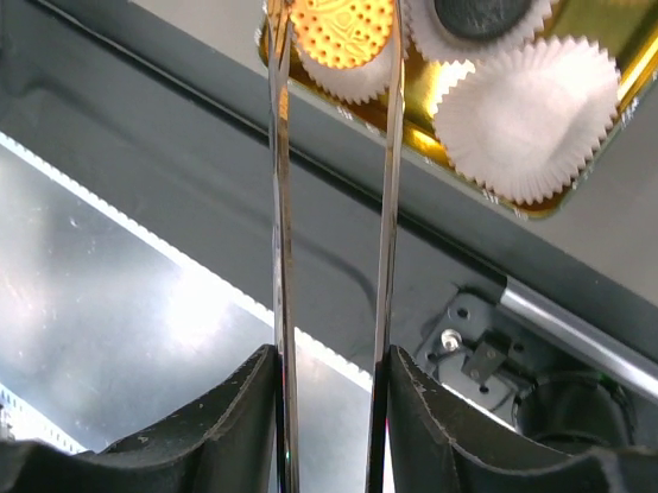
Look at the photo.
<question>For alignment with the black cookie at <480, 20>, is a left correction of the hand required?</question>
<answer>nope</answer>
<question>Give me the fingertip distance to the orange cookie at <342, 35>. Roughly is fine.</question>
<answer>~10 cm</answer>
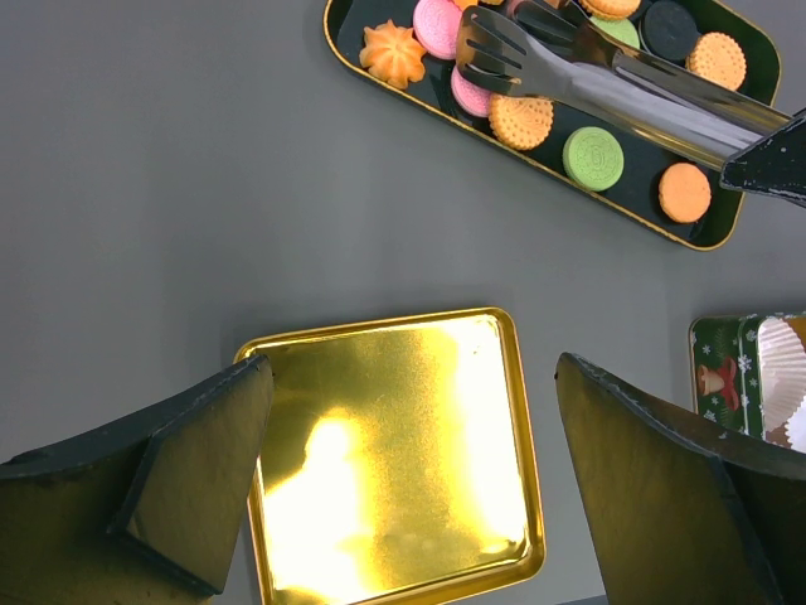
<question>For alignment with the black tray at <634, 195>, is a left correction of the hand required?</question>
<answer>nope</answer>
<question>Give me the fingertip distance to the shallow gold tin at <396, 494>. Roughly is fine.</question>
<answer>~19 cm</answer>
